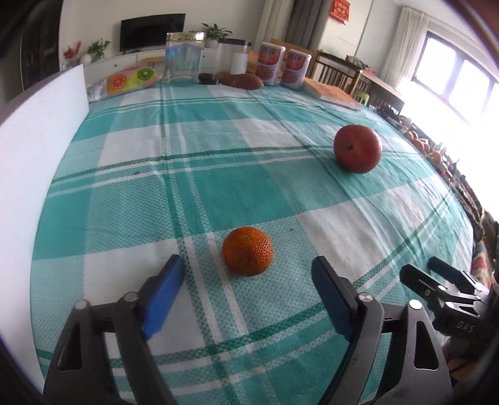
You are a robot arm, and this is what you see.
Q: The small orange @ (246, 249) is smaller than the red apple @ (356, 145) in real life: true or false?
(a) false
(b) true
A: b
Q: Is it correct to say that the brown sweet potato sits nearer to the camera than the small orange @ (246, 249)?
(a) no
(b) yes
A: a
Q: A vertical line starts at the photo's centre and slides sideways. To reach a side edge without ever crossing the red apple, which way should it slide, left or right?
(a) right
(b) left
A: b
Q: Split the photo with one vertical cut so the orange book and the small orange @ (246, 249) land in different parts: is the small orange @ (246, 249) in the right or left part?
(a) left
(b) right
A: a
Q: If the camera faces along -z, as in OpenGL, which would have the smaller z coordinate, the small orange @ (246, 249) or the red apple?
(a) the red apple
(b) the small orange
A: a
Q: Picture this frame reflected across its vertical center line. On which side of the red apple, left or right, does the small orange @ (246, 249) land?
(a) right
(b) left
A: a
